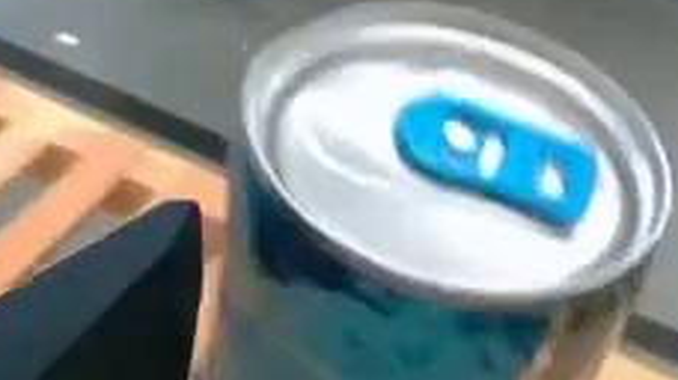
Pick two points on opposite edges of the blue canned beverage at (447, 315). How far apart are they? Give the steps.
True span: about 4.8 cm
Endpoints: (223, 289), (615, 336)
Span in the image = sqrt((615 - 223)^2 + (336 - 289)^2) = 395 px
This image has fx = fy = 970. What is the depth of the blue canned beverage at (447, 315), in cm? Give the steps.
Depth = focal length * true span / span in the image = 970 * 4.8 / 395 = 11.8 cm
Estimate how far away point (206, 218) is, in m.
0.284
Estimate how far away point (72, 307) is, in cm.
7.7
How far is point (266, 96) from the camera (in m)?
0.118
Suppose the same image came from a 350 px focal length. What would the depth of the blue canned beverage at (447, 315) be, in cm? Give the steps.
Depth = focal length * true span / span in the image = 350 * 4.8 / 395 = 4.3 cm
